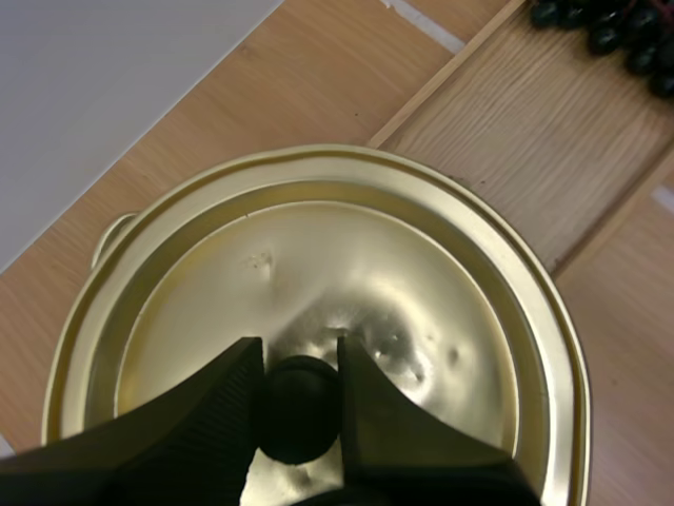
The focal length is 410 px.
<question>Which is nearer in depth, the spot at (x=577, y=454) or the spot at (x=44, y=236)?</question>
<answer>spot at (x=577, y=454)</answer>
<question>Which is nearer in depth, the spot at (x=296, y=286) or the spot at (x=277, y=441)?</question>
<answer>spot at (x=277, y=441)</answer>
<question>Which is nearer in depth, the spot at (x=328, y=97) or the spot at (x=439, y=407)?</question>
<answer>spot at (x=439, y=407)</answer>
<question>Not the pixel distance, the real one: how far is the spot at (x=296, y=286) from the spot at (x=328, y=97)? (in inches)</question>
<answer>8.7</answer>
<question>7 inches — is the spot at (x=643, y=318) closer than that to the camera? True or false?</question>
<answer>False</answer>
